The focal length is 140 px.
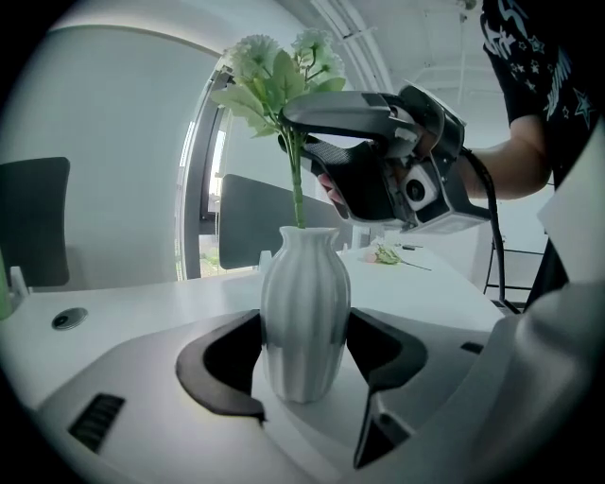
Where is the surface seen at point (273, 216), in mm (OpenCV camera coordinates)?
(-80, -72, 410)

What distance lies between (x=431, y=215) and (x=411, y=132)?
2.65 inches

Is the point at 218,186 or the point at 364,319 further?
the point at 218,186

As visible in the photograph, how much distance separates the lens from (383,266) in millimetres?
517

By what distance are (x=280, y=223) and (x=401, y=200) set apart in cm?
35.7

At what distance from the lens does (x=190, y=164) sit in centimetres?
43.4

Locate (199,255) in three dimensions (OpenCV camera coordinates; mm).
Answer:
(-413, 58, 512)

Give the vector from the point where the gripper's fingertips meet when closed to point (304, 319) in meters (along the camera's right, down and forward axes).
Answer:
(-0.006, -0.006, -0.030)

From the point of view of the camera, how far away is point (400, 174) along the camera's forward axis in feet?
0.348

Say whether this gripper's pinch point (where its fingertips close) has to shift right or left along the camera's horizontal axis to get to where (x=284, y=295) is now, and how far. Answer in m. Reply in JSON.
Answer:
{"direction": "left", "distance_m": 0.018}

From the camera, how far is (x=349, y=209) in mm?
123

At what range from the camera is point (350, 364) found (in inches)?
4.17

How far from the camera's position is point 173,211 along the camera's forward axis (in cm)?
34.8

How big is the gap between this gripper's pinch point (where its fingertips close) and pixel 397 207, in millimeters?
117

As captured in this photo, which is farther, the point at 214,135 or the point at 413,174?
the point at 214,135

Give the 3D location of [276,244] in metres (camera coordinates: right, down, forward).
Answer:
(-0.075, 0.009, 0.430)

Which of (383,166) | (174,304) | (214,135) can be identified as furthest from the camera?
(214,135)

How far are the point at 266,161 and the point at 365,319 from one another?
76.1 cm

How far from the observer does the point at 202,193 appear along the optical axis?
503 mm

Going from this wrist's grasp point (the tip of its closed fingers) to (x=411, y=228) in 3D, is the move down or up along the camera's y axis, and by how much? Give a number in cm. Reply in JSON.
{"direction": "up", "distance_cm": 6.6}

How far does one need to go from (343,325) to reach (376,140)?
0.146 m

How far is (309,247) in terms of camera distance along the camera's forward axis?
8.8cm

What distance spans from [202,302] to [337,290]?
0.738 feet

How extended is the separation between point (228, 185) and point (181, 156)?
0.263m

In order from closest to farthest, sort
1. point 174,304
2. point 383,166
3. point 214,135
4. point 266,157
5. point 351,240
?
point 383,166 < point 174,304 < point 214,135 < point 266,157 < point 351,240

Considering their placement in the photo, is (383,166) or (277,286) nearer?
(277,286)

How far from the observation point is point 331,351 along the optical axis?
8.7 cm
